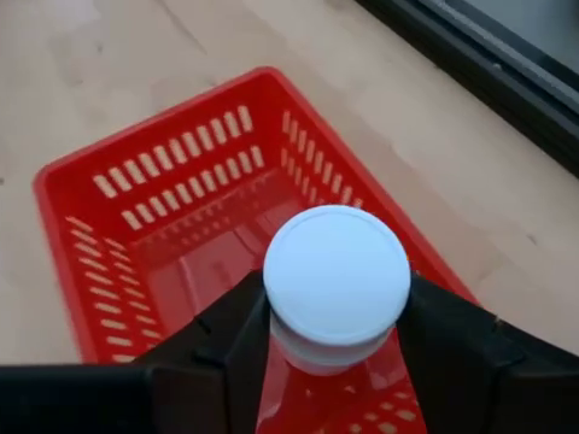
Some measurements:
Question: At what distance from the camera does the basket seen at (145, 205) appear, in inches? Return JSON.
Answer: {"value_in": 7.4}

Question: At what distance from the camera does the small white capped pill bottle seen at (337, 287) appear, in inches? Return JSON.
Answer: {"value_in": 3.5}

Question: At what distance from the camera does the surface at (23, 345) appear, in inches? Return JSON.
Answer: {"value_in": 7.0}

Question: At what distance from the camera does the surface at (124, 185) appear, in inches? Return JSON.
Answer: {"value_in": 7.0}

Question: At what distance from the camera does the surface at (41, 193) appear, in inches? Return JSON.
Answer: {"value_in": 5.9}

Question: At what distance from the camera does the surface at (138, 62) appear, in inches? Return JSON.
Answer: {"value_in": 10.5}

